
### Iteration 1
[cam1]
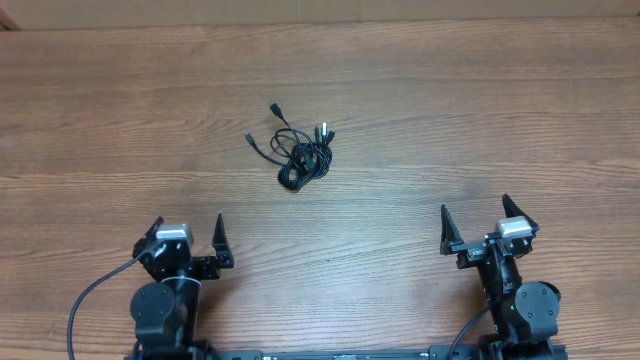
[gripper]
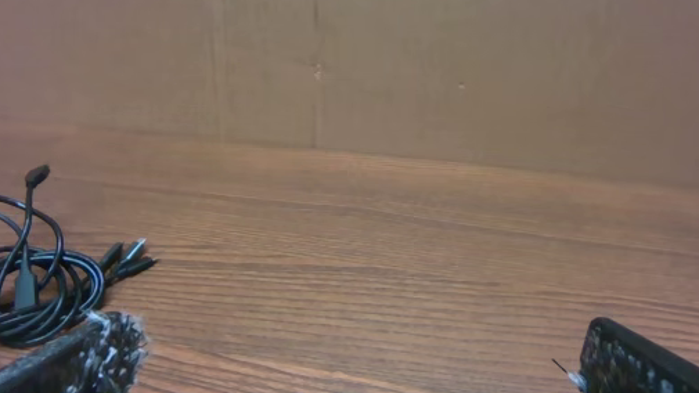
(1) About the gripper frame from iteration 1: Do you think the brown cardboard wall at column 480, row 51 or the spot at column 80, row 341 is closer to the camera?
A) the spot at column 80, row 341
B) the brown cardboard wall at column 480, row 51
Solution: A) the spot at column 80, row 341
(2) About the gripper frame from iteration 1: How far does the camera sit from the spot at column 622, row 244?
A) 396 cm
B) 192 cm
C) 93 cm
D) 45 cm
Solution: D) 45 cm

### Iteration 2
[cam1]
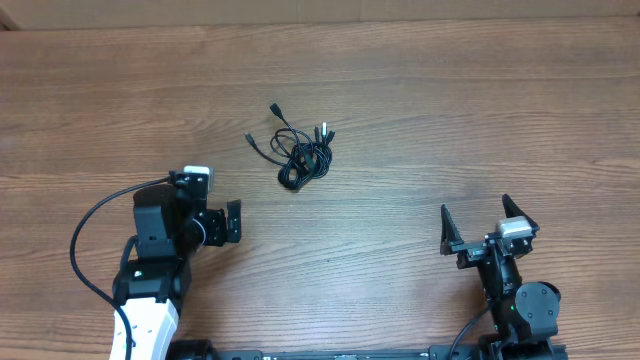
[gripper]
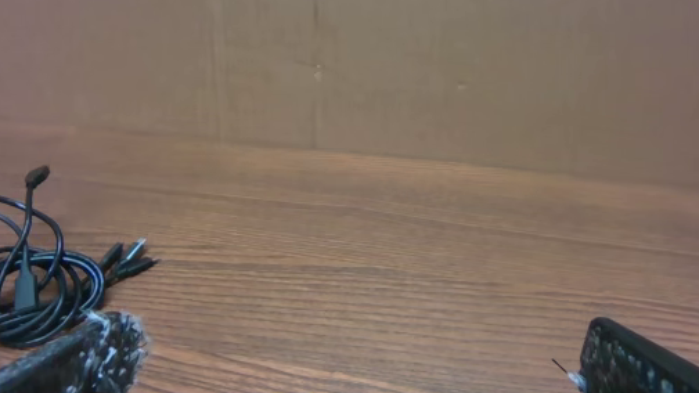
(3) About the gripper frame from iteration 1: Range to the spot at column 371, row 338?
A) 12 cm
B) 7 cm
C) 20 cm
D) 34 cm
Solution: D) 34 cm
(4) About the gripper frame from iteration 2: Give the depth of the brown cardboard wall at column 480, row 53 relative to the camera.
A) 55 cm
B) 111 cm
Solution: A) 55 cm

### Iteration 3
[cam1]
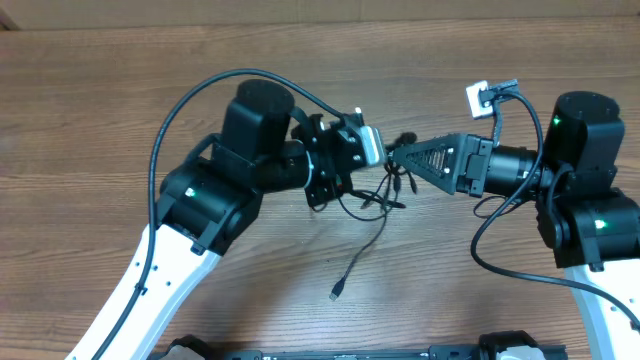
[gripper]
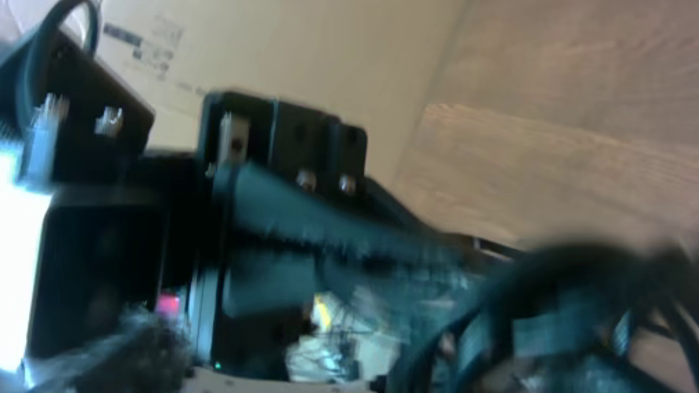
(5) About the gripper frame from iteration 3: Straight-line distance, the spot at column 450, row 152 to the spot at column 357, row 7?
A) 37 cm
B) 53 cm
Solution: A) 37 cm
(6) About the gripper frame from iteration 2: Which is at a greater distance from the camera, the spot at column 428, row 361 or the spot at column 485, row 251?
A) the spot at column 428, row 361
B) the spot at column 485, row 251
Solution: B) the spot at column 485, row 251
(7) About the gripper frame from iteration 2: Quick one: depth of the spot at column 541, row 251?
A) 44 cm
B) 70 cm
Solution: A) 44 cm
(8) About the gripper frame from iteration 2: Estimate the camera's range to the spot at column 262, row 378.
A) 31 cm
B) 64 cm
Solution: A) 31 cm
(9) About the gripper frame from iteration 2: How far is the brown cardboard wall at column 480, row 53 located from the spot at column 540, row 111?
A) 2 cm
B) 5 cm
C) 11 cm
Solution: C) 11 cm
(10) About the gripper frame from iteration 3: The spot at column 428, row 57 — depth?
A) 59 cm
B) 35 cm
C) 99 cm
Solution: C) 99 cm
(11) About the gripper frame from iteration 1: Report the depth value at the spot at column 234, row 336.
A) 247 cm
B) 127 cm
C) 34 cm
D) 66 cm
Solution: C) 34 cm
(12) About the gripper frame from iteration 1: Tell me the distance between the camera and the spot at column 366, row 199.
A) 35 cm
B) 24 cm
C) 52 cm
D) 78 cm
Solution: C) 52 cm
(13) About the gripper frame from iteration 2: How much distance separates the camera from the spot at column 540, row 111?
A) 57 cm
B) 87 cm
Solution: A) 57 cm
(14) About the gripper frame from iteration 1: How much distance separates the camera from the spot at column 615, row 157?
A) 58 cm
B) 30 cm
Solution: A) 58 cm
